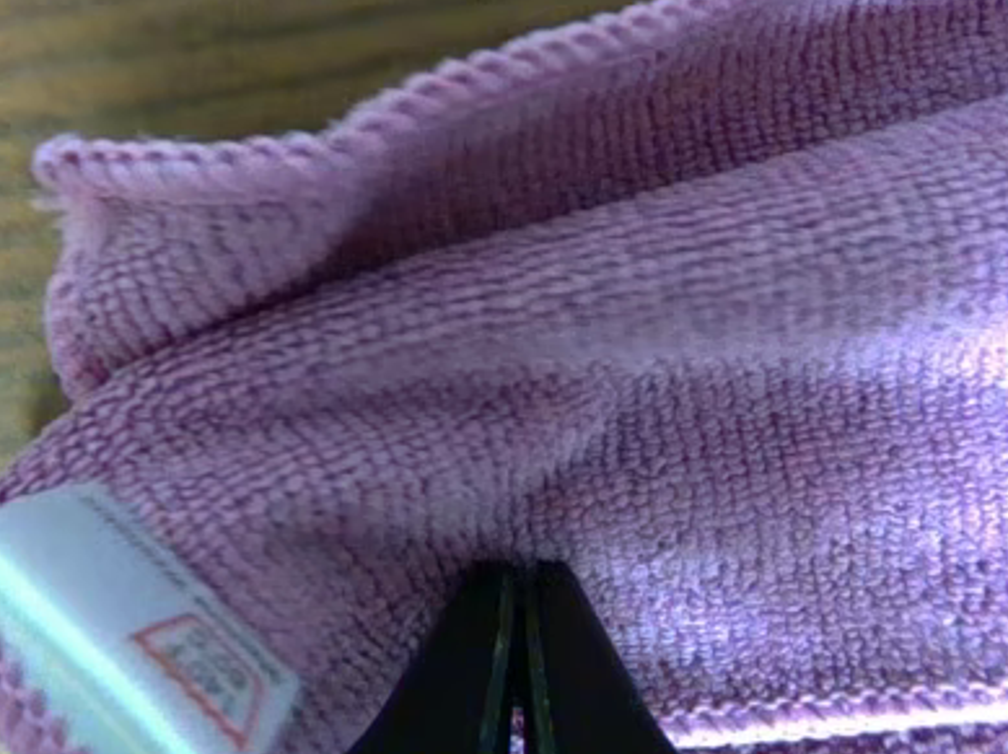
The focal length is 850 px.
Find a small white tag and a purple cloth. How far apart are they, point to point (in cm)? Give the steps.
Small white tag: pixel (172, 693), depth ≈ 8.3 cm
Purple cloth: pixel (786, 301), depth ≈ 8.4 cm
Difference across the image ≈ 7.2 cm
Depth difference = 8.4 - 8.3 = 0.1 cm
Total distance = √(difference across the image² + depth difference²) = √(7.2² + 0.1²) = 7.2 cm
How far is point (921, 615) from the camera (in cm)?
9.2
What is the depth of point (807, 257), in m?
0.08
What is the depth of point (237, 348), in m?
0.08
